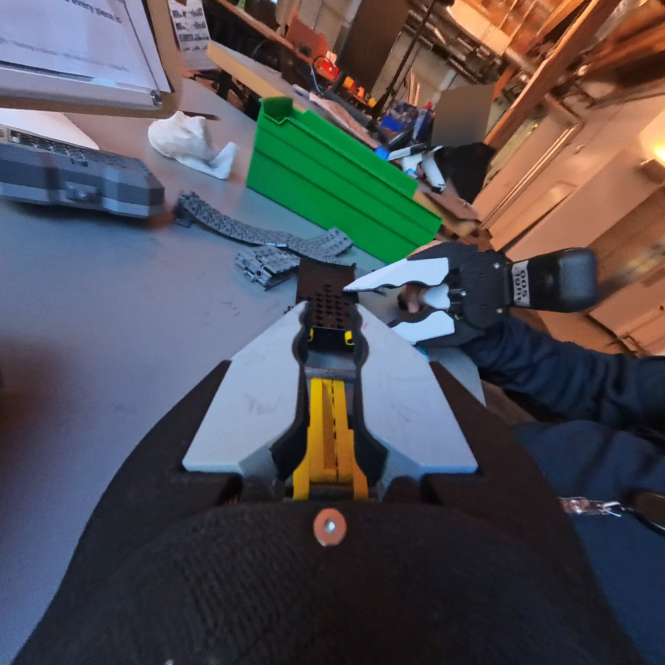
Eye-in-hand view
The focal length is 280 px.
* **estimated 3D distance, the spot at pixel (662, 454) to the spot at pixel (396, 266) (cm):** 29.3
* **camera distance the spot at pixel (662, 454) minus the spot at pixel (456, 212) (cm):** -41.8
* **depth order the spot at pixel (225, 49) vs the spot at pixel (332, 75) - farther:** spot at pixel (332, 75)
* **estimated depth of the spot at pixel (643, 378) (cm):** 33.9
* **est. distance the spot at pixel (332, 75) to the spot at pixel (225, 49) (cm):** 418.1
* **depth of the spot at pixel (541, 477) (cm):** 6.1
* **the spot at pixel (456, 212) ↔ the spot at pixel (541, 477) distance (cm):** 73.1
